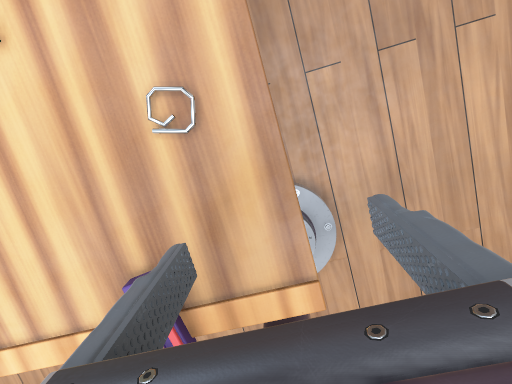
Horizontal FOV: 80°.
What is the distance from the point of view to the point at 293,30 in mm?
897

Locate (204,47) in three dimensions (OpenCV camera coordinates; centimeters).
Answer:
(-4.0, -11.1, 23.3)

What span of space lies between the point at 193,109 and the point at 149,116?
0.120ft

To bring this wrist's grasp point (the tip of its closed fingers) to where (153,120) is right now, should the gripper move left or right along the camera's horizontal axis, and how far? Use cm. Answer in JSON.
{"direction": "left", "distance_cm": 9.6}

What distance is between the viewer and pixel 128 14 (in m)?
0.231

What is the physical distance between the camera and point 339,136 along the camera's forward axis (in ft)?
3.153

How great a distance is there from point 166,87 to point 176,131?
0.035m

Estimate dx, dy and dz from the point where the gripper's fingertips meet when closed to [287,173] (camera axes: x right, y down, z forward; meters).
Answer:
(0.013, -0.044, 0.069)

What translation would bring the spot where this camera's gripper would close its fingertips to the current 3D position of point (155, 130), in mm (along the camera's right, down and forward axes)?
(-95, -78, 64)

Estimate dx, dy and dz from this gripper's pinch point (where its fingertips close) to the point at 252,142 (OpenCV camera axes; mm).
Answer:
(-16, -69, 65)

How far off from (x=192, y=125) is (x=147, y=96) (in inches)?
1.64

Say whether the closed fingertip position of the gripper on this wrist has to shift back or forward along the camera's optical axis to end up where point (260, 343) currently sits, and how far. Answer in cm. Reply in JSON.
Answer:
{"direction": "back", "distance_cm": 11.6}

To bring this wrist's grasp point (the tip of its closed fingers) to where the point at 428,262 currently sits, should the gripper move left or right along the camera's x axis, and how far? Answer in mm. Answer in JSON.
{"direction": "right", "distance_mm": 47}

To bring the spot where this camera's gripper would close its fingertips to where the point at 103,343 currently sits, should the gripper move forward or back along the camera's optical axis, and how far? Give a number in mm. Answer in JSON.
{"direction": "back", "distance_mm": 80}

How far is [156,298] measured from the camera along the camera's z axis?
5.41 inches

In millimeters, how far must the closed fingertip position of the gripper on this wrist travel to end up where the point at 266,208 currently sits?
79

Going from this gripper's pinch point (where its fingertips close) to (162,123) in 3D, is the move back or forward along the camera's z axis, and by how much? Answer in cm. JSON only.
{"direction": "forward", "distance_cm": 6.2}

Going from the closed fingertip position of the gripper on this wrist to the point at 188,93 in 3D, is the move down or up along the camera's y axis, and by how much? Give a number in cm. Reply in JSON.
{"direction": "up", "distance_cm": 10.6}

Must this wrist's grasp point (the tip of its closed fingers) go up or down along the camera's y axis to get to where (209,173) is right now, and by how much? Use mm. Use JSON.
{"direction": "up", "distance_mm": 44}

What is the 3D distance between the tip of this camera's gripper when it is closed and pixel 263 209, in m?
0.079
